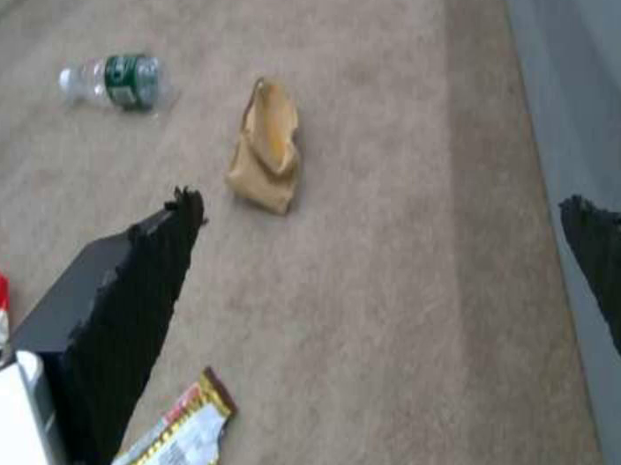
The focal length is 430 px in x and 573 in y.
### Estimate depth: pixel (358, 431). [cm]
36.8

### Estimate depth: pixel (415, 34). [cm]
75.8

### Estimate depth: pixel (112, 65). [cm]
67.5

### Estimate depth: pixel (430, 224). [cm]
49.2

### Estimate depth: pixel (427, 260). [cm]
46.2

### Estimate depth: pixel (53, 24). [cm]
94.3

